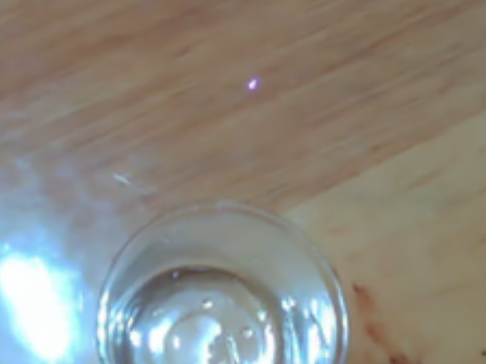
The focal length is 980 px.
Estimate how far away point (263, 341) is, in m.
0.409
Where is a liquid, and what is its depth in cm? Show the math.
Pixel: (196, 310)
Endpoints: (114, 363), (296, 337)
Span in the image = √((296 - 114)² + (363 - 337)²) = 184 px
Actual span ≈ 7.7 cm
Distance = focal length × actual span / span in the image = 980 × 7.7 / 184 = 41.0 cm
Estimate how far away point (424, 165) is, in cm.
42.1
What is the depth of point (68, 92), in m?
0.421
